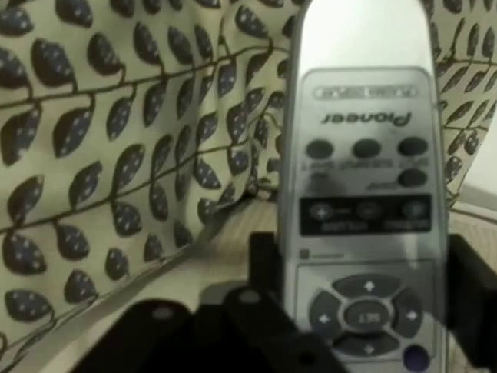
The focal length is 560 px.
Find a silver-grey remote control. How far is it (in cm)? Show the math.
Pixel: (363, 204)
Edges: (281, 180), (443, 180)
Span in pixels = 443 − 281 = 162 px
Actual span ≈ 4.3 cm
Depth = focal length × actual span ÷ span in pixels = 560 × 4.3 ÷ 162 = 14.9 cm
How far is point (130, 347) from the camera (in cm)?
10.6
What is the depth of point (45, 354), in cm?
25.6
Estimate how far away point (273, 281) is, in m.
0.135
